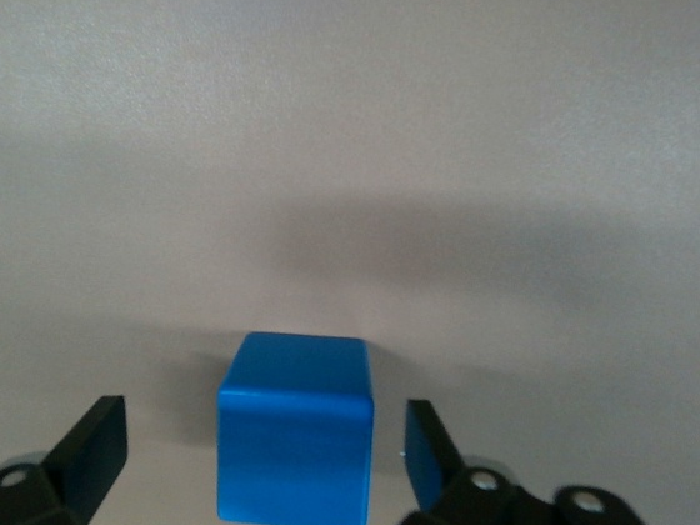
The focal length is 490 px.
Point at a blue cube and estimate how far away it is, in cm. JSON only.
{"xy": [295, 405], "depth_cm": 14.9}
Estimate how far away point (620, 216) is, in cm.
17.5
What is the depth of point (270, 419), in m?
0.150
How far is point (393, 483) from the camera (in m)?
0.200
